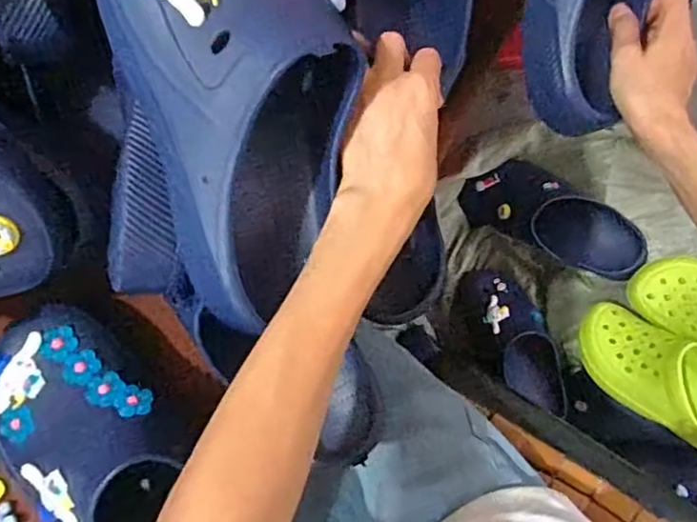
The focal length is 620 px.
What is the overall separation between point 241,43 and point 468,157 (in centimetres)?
71.1

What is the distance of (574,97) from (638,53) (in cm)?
5.8

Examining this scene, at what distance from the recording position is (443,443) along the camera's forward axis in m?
0.573

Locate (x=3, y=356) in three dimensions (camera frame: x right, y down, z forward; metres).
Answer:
(-0.244, 0.068, 0.468)

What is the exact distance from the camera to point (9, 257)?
40.3 centimetres

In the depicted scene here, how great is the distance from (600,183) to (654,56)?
22.15 inches

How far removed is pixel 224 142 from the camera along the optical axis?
0.335 meters

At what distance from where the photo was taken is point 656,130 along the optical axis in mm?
437

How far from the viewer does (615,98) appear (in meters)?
0.459

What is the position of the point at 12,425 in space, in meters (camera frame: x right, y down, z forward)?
(-0.231, 0.114, 0.456)

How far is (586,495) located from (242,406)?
1.568 feet

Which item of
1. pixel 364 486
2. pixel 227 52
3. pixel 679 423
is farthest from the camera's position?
pixel 679 423

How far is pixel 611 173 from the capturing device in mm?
952

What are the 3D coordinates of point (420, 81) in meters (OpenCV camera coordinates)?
(0.045, -0.109, 0.373)

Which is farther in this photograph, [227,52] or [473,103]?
[473,103]

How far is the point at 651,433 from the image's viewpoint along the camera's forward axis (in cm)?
90.2

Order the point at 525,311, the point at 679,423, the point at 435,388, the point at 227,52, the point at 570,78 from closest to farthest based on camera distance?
the point at 227,52
the point at 570,78
the point at 435,388
the point at 679,423
the point at 525,311

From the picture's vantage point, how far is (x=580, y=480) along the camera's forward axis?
2.109 feet

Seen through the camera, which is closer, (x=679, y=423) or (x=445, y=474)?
(x=445, y=474)

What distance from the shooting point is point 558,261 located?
941mm

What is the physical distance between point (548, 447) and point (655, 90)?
15.44 inches

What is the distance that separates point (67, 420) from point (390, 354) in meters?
0.293

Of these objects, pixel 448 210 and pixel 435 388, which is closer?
pixel 435 388
